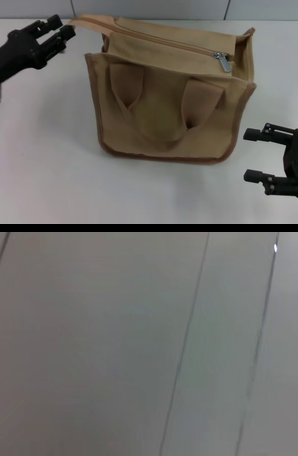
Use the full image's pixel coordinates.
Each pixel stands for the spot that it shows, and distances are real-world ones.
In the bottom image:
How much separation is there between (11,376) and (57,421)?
0.088 metres

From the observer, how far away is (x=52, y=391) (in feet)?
1.271

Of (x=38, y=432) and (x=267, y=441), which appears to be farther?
(x=267, y=441)

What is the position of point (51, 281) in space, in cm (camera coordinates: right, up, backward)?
(-12.4, 8.4, -37.6)

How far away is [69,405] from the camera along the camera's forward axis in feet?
1.323

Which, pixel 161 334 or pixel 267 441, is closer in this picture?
pixel 161 334

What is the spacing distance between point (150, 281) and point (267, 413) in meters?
0.594

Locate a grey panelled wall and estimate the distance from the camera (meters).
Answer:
(117, 349), 0.458 meters

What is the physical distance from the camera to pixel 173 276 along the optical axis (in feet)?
1.849

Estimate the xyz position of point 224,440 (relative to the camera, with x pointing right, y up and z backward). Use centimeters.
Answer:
(20.5, -25.0, -75.1)

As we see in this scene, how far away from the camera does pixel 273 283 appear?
37.24 inches

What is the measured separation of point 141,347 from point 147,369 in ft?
0.148

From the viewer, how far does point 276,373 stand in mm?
882

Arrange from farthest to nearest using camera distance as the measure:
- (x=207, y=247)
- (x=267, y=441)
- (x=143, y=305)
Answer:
(x=267, y=441) > (x=207, y=247) > (x=143, y=305)

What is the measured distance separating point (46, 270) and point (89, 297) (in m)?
0.068

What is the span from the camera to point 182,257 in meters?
0.584

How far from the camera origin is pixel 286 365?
88.0cm

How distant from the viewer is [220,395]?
73.2 centimetres
